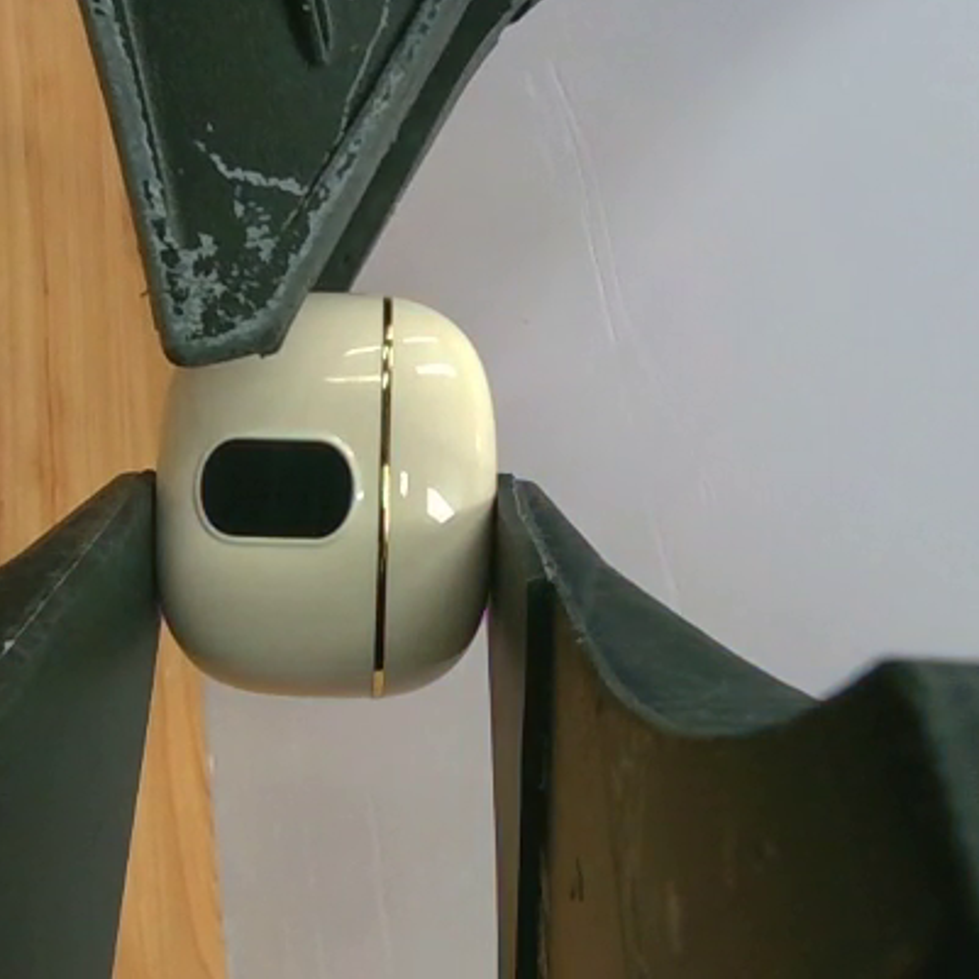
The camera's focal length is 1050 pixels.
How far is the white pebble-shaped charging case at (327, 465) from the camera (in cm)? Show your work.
Physical size ~ 5.2 cm
Edge pixels: (327, 294), (327, 694)
Size in pixels = 694 - 294 = 400 px
Depth = focal length * physical size / size in pixels = 1050 * 5.2 / 400 = 13.7 cm
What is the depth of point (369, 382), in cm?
13.3
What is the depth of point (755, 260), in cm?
43.6
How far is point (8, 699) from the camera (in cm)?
8.4
